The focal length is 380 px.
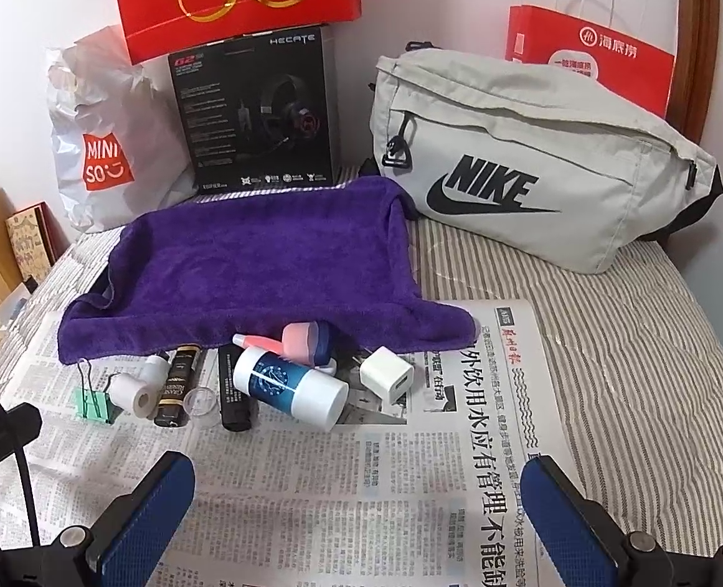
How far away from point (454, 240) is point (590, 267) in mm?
156

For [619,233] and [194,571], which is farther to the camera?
[619,233]

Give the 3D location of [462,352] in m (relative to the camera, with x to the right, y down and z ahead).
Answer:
(0.080, 0.045, 0.294)

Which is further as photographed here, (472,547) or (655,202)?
(655,202)

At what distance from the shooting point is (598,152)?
30.7 centimetres

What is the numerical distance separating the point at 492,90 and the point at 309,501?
0.416m

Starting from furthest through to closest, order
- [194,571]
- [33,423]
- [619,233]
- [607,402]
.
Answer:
[619,233] > [607,402] > [194,571] > [33,423]

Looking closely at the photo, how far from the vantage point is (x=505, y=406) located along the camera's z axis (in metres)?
0.254

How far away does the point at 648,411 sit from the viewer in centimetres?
24.2

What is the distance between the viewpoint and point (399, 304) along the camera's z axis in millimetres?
286

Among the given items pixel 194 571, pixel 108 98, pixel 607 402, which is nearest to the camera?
pixel 194 571

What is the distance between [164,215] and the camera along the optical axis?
446 mm

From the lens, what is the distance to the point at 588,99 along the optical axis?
0.309m

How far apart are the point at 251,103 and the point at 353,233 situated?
0.233m

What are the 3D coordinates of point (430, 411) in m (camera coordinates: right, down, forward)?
(0.049, 0.082, 0.258)

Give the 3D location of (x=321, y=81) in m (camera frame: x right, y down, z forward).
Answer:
(-0.048, -0.268, 0.429)

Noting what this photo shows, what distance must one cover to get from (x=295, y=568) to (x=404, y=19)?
61.1cm

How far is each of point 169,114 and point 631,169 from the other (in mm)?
574

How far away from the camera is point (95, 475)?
0.701 ft

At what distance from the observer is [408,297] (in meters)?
0.290

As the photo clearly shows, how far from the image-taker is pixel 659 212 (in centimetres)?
31.0

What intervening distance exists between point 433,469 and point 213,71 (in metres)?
0.508
